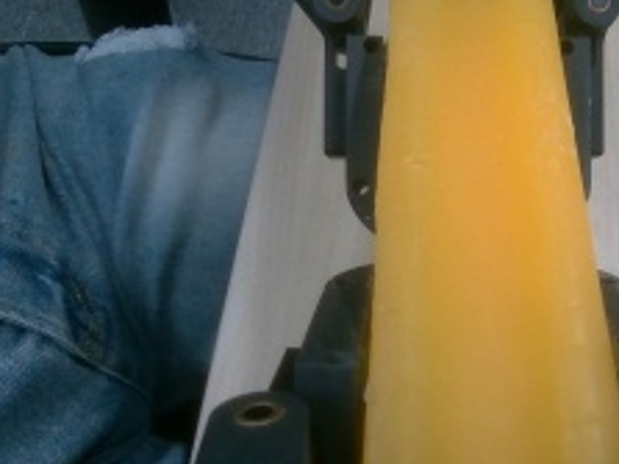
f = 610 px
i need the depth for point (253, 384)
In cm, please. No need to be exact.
19 centimetres
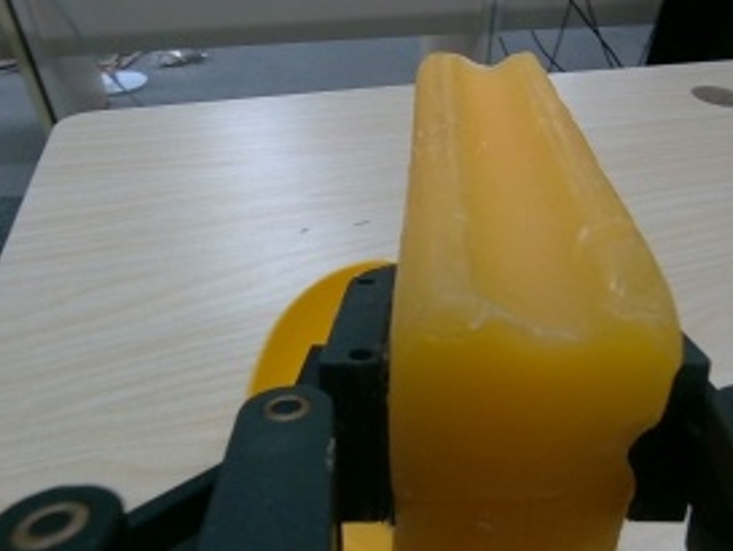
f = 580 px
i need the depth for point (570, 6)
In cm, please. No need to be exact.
152 centimetres
